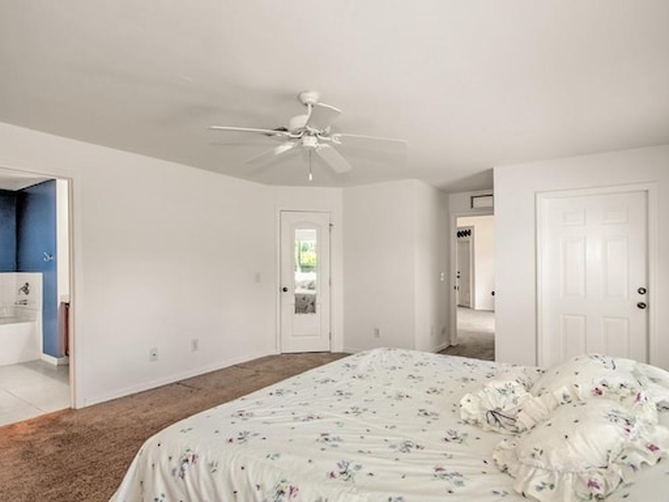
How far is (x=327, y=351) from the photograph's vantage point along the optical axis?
5.45 metres

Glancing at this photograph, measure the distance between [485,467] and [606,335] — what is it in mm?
3428

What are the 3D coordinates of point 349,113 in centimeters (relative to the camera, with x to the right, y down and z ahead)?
(11, -100, 275)

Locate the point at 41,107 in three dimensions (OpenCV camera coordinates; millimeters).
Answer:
(-2080, -1015, 2779)

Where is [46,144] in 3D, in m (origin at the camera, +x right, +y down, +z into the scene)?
(-2.47, -0.91, 3.35)

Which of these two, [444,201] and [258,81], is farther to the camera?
[444,201]

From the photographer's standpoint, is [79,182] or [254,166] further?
[254,166]

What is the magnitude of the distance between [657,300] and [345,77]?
3584mm

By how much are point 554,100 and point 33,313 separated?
6584 mm

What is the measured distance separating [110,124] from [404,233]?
11.3 feet

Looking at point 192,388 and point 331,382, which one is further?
point 192,388

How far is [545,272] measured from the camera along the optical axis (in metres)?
4.04

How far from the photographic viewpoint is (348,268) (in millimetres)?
5528

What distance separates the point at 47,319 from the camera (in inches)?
203

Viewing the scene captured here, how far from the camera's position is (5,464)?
8.18ft

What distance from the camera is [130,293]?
390 cm

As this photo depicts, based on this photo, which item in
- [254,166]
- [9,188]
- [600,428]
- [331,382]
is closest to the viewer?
[600,428]

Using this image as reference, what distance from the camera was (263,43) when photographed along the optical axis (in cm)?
193

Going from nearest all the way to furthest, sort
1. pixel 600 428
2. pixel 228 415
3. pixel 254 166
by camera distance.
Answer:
1. pixel 600 428
2. pixel 228 415
3. pixel 254 166

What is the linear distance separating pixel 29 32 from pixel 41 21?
0.14 m

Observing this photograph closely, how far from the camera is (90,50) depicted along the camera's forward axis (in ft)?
6.65

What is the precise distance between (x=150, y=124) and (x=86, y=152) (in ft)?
3.21

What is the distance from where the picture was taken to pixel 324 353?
211 inches
